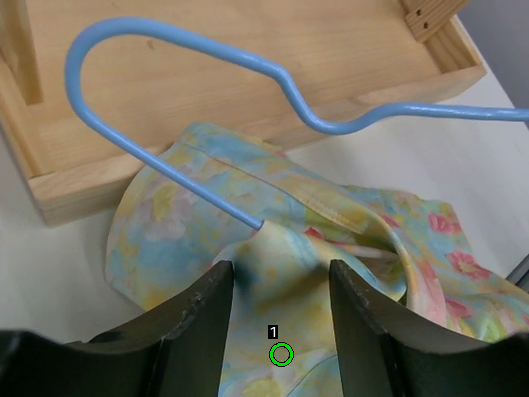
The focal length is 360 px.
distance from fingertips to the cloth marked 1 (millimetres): 46
